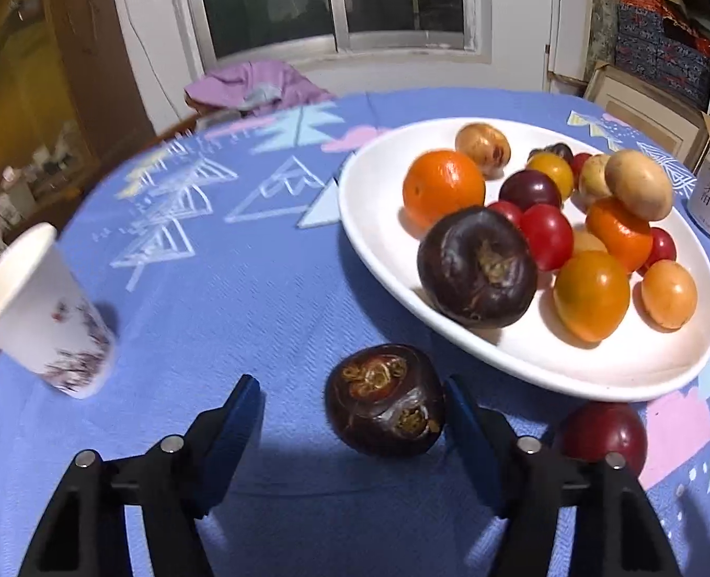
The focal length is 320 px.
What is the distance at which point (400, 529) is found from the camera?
0.089 m

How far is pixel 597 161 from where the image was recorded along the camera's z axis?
166 millimetres

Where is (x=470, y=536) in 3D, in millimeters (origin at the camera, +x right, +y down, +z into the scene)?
(42, 87, 84)

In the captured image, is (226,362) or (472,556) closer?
(472,556)

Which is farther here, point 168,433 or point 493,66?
point 493,66

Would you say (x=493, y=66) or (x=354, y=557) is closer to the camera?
(x=354, y=557)

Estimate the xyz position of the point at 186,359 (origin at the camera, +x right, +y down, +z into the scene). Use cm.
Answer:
(-8.6, 3.6, 14.5)

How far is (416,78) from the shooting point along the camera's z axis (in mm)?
1039

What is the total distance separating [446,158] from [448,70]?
4.004 feet

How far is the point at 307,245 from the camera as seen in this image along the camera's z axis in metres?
0.193

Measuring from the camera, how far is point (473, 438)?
81mm

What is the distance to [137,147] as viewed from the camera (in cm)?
86.8

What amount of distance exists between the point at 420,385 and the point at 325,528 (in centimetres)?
6.3

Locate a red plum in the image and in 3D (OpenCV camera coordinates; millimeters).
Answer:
[603,439], at (80, 47, 71)

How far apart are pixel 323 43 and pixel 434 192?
126.0 centimetres

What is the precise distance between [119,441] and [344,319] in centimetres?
13.2

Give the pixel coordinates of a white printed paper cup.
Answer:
(41, 311)

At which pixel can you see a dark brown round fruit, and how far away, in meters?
(386, 408), 0.098 meters

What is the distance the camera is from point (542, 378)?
0.279 feet

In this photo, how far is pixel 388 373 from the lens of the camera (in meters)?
0.106
